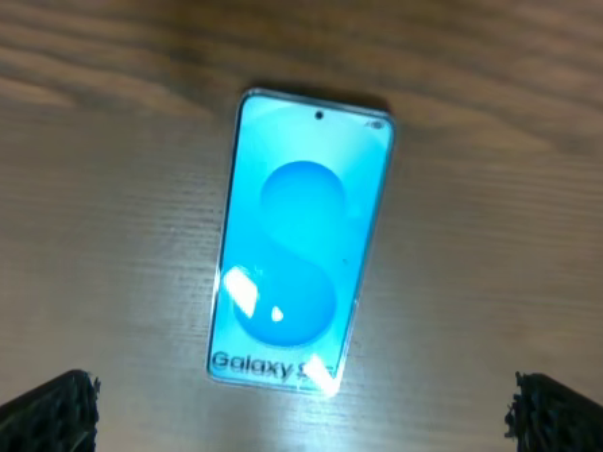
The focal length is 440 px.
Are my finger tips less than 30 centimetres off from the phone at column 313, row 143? Yep
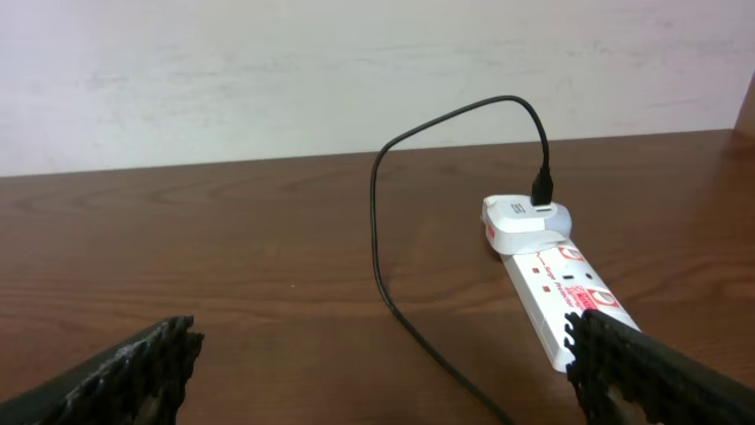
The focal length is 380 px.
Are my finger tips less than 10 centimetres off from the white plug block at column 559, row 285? Nope
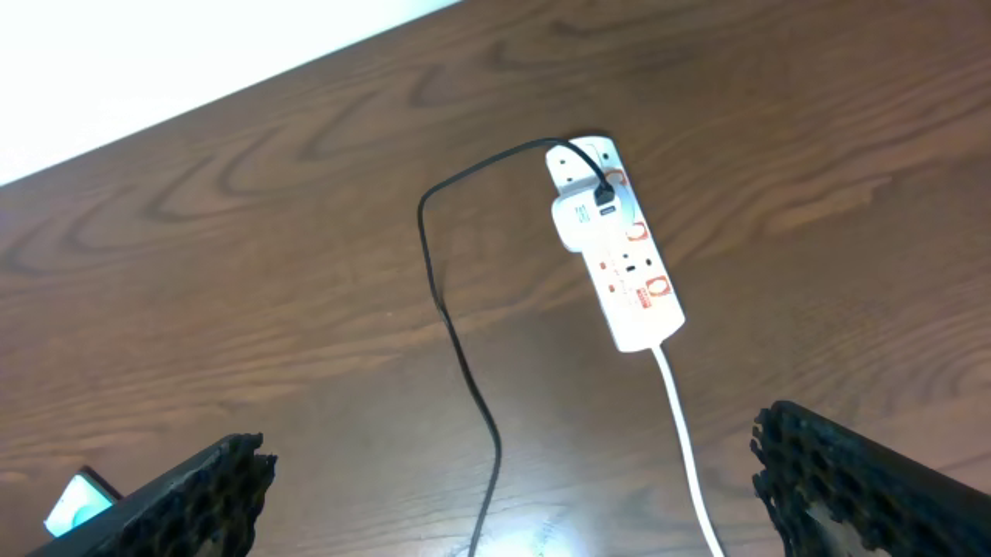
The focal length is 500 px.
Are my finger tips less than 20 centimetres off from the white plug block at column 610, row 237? Nope
